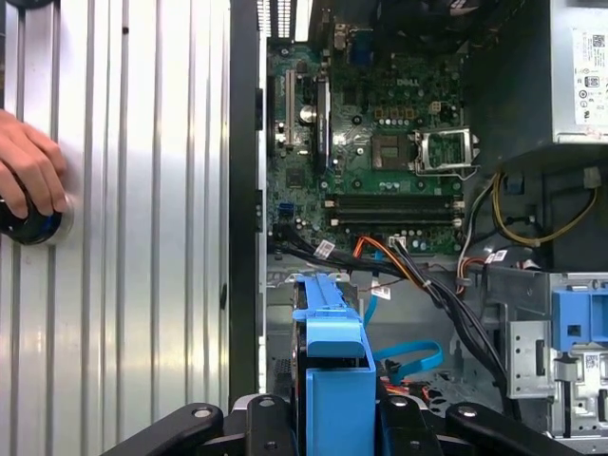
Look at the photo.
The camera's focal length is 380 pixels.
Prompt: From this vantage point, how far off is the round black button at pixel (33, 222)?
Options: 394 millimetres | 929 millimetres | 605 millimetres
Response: 394 millimetres

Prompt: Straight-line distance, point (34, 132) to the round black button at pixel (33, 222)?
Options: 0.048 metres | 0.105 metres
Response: 0.105 metres

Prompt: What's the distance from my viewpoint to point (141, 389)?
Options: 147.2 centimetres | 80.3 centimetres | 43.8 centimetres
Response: 43.8 centimetres

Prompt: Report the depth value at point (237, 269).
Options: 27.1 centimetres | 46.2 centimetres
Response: 27.1 centimetres

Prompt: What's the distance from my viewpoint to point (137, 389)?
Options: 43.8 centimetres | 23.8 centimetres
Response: 43.8 centimetres

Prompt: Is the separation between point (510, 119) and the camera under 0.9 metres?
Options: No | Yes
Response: Yes

